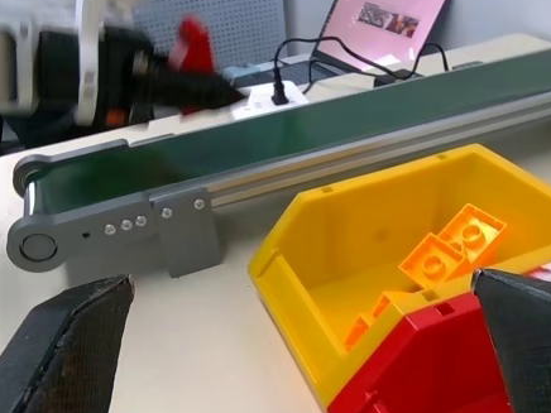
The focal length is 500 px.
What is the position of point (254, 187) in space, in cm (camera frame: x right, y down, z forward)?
(-1.5, -1.3, 35.7)

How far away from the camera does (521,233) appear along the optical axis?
12.14 inches

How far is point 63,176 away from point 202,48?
0.465 feet

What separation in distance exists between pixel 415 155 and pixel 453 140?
0.036m

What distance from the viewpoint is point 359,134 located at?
1.280 feet

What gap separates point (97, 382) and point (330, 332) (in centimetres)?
19.1

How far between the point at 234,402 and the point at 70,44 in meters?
0.246

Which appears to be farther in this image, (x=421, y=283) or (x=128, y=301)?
(x=421, y=283)

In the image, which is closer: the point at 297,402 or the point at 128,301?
the point at 128,301

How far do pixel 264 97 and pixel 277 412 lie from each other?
43.3 cm

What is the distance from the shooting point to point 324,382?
237 mm

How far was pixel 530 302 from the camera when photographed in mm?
84

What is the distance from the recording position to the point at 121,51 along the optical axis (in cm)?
33.0

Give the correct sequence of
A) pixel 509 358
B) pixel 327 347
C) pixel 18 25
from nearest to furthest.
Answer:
pixel 509 358
pixel 327 347
pixel 18 25

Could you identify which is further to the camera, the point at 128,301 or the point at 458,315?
the point at 458,315

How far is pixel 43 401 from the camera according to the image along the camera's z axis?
0.060m

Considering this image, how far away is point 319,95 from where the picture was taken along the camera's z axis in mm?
676

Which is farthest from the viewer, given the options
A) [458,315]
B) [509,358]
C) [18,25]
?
[18,25]

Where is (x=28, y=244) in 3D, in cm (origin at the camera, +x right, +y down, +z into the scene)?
(-15.9, 2.4, 31.0)

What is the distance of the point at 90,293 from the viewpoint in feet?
0.273

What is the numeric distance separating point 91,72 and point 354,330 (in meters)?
0.230

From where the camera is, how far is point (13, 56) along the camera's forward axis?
310 millimetres

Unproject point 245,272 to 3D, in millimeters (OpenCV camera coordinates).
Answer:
(-22, 49, 364)
